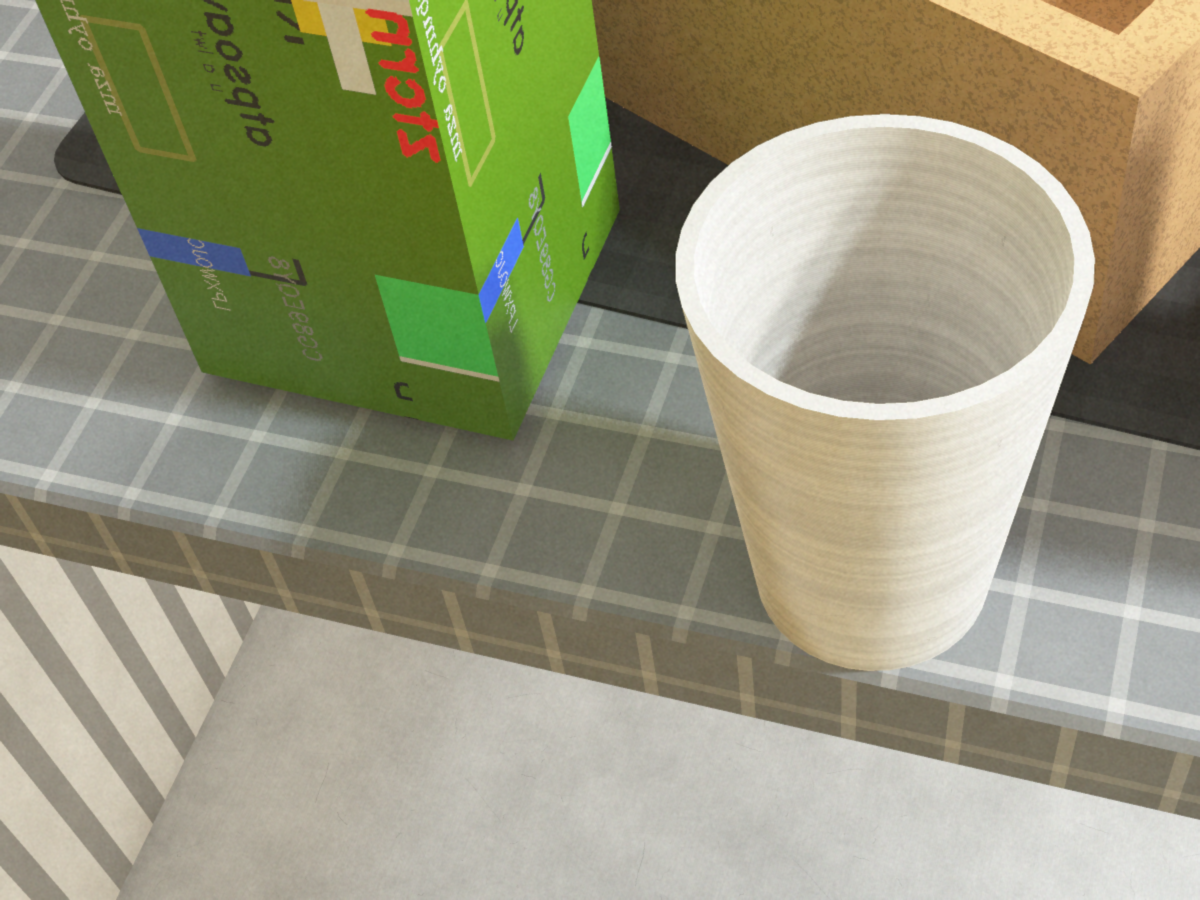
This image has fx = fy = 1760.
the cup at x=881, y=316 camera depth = 32.8 cm
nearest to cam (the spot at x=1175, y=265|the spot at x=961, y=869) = the spot at x=1175, y=265
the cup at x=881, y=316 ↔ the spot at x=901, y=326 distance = 0.4 cm
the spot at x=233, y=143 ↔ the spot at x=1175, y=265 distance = 20.3 cm
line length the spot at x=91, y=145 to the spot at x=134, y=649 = 76.2 cm
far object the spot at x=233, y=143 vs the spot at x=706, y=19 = the spot at x=706, y=19
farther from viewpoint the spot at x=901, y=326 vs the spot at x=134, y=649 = the spot at x=134, y=649
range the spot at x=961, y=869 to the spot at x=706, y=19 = 87.2 cm
